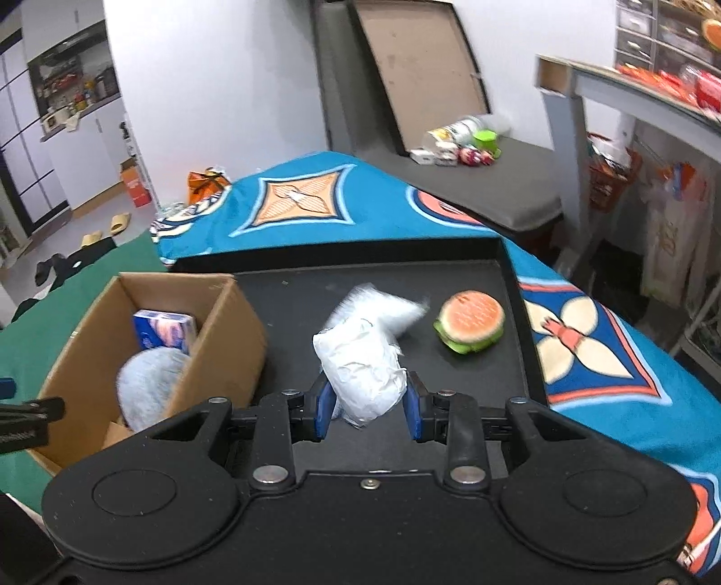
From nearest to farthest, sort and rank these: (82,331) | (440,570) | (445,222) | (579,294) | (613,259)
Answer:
1. (440,570)
2. (82,331)
3. (579,294)
4. (445,222)
5. (613,259)

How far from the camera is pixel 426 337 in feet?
0.988

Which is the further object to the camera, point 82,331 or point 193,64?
point 193,64

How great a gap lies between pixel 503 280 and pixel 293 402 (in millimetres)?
293

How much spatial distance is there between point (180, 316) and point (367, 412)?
23.7cm

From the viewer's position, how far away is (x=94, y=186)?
1.822 metres

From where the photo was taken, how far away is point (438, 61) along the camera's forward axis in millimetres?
700

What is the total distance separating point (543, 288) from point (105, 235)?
2.143 meters

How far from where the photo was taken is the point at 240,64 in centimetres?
113.7

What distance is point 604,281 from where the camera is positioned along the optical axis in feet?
1.864

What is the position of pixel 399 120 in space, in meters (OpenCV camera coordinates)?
(0.062, -0.382, 0.661)

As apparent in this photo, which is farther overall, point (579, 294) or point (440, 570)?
point (579, 294)

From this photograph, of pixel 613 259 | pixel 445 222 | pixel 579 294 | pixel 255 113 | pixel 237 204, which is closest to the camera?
pixel 579 294

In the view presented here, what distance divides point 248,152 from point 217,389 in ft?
4.891

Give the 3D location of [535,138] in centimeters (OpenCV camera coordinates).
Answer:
(43.3, -41.4, 73.6)

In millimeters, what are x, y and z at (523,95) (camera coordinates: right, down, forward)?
(395, -519, 690)

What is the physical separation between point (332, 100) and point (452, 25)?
0.867 metres

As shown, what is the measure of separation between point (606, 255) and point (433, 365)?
609mm

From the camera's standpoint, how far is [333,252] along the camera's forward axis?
37.1 cm

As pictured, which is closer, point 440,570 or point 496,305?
point 440,570

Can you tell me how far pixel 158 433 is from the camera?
0.068 m

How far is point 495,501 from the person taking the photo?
49 mm

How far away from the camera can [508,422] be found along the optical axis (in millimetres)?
83
